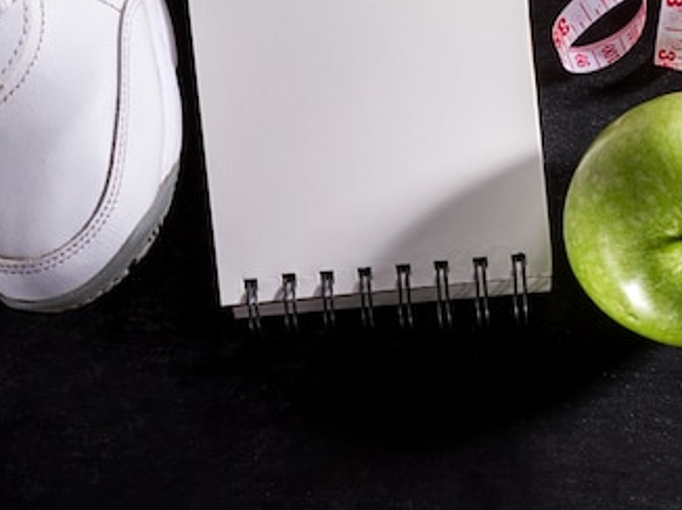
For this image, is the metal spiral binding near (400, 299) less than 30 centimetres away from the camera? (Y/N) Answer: N
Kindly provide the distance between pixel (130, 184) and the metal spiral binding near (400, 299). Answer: 9.3 centimetres
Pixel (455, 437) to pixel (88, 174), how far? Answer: 14.5 centimetres
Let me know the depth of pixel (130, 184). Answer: 60.5 centimetres
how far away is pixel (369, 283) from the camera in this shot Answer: 62.4 centimetres
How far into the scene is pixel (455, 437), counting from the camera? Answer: 63.8 centimetres
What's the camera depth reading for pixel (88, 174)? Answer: 59.8 centimetres
